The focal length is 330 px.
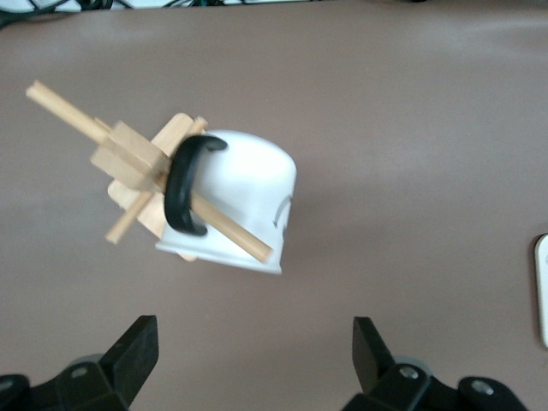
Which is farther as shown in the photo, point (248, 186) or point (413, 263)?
point (413, 263)

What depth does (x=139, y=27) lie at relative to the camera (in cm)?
48.0

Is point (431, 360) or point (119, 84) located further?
point (431, 360)

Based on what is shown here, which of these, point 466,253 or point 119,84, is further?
point 466,253

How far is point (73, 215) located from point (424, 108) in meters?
0.578

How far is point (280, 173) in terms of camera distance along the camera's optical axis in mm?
233

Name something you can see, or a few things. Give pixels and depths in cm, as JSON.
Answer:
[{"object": "cup", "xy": [244, 201], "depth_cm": 21.6}]

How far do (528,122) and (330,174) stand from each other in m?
0.390

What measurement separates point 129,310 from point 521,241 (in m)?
0.679

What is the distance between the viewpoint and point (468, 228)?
22.83 inches

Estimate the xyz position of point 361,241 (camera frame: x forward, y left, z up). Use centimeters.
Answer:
(54.6, -14.0, -5.3)

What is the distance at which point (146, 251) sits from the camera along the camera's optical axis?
488 mm

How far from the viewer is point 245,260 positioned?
215mm

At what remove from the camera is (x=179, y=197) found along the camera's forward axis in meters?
0.182

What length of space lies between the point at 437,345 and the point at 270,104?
1.633 ft

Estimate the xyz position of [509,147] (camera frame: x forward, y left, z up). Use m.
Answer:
(0.591, -0.418, 0.110)

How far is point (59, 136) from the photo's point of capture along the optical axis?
465 millimetres

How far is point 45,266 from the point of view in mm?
464
